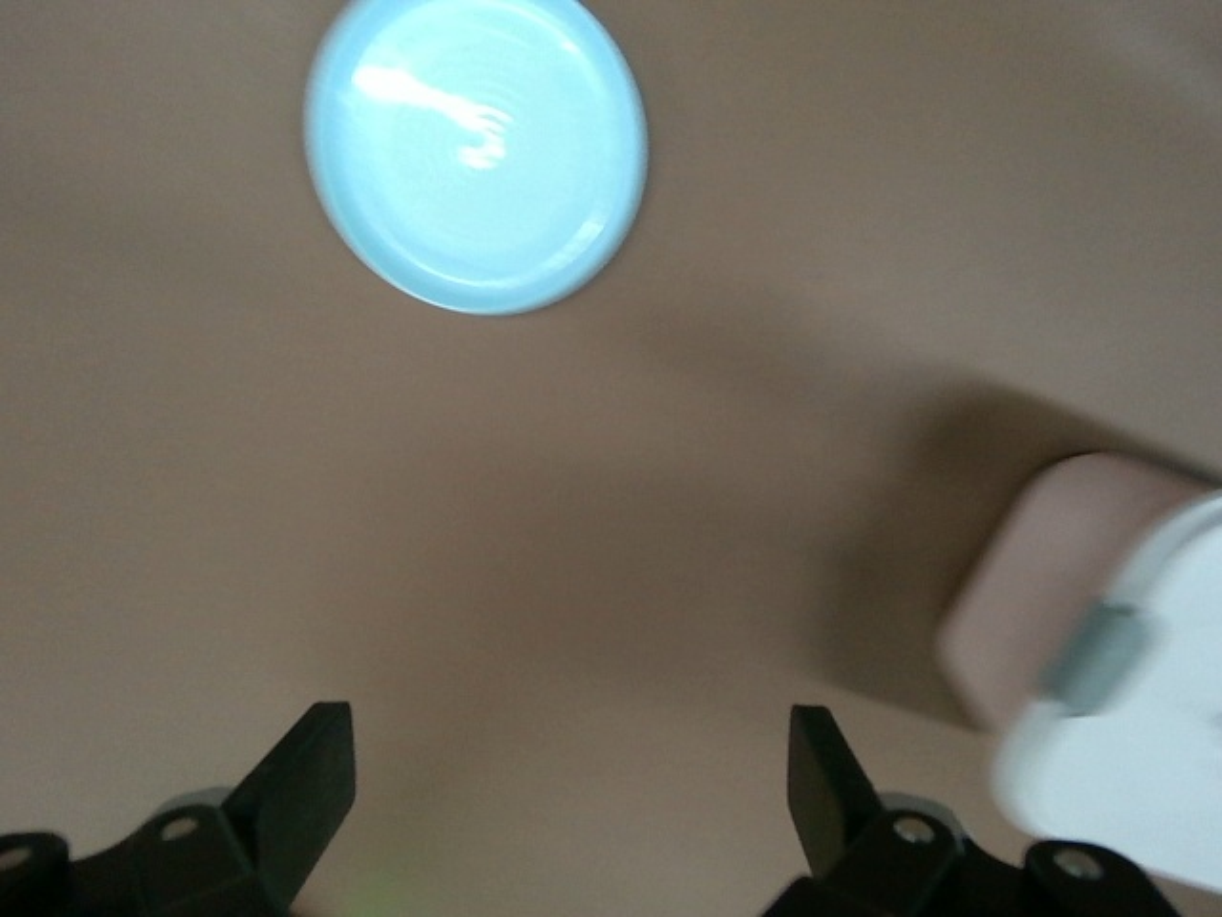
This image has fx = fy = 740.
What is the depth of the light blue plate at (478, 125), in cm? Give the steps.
True span ~ 19.1 cm
Edge pixels: (308, 157), (646, 157)
Apparent span = 646 - 308 = 338 px
Distance = focal length * true span / apparent span = 740 * 19.1 / 338 = 41.8 cm
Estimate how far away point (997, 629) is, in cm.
48.0
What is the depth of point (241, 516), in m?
0.501
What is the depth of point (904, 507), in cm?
52.5
